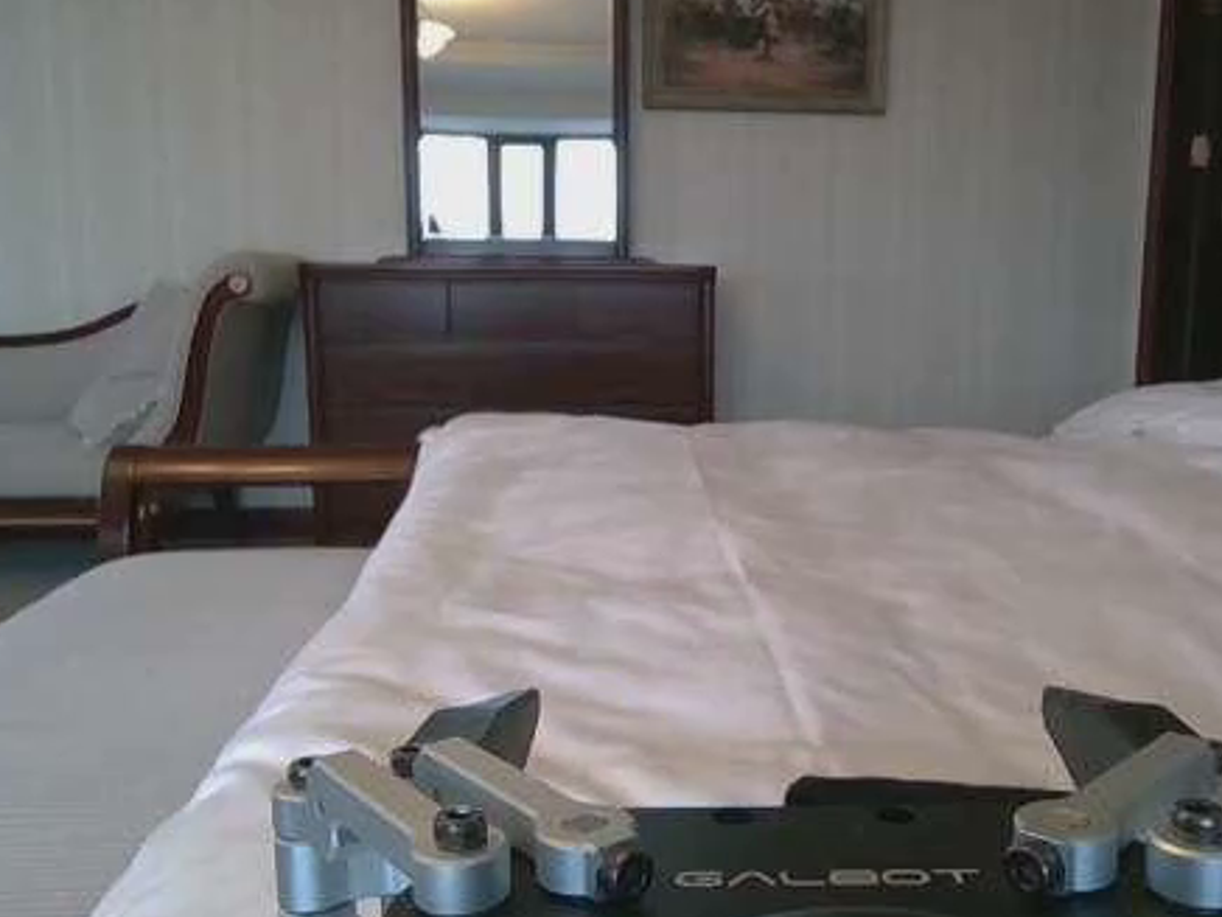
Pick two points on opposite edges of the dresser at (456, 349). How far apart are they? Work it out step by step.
Actual span ≈ 112.2 cm
Edges: (306, 356), (709, 339)
Apparent span = √((709 − 306)² + (356 − 339)²) = 403 px
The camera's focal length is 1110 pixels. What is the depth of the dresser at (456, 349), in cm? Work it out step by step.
Distance = focal length × actual span ÷ apparent span = 1110 × 112.2 ÷ 403 = 309.0 cm
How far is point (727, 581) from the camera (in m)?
0.808
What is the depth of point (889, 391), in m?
3.804
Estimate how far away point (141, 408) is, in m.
2.854
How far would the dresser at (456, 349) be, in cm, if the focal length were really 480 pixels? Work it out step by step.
Distance = focal length × actual span ÷ apparent span = 480 × 112.2 ÷ 403 = 133.6 cm
